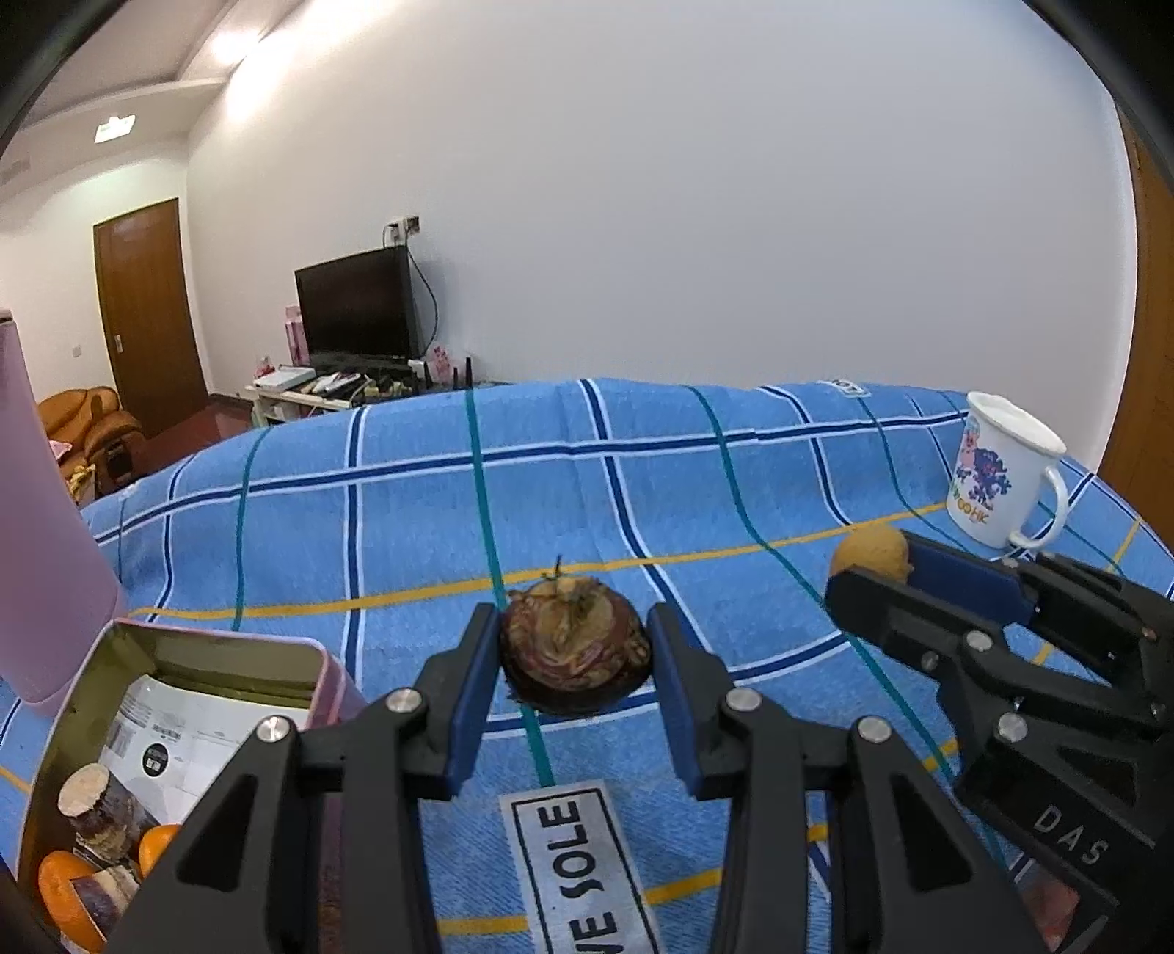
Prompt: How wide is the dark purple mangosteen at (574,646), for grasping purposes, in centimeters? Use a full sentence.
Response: Edge to edge, the dark purple mangosteen at (574,646) spans 3.7 centimeters.

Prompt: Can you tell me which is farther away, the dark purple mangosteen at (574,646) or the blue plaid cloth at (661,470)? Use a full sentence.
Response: As for the dark purple mangosteen at (574,646) and the blue plaid cloth at (661,470), the farther away is the blue plaid cloth.

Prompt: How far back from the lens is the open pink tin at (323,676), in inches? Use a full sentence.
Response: The range from the camera to the open pink tin at (323,676) is 4.7 inches.

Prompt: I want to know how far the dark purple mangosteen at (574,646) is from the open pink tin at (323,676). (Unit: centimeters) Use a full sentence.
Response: The dark purple mangosteen at (574,646) and the open pink tin at (323,676) sit about 8.4 centimeters from each other.

